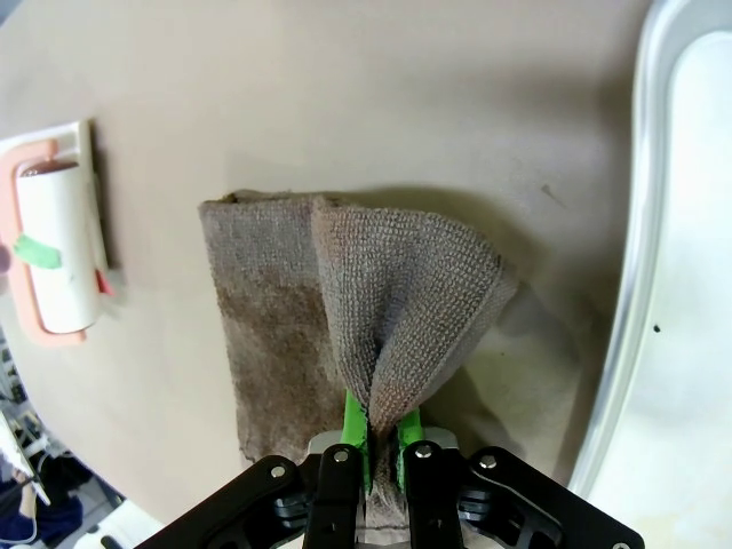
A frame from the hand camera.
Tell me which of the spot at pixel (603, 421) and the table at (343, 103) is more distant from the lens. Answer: The table at (343, 103)
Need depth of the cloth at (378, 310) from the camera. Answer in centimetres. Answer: 12.4 centimetres
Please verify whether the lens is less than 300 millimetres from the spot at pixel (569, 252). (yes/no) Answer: Yes
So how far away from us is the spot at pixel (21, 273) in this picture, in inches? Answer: 8.0 inches
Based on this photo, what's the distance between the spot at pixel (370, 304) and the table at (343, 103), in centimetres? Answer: 8.0 centimetres
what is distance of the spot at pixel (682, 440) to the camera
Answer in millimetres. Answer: 125 millimetres
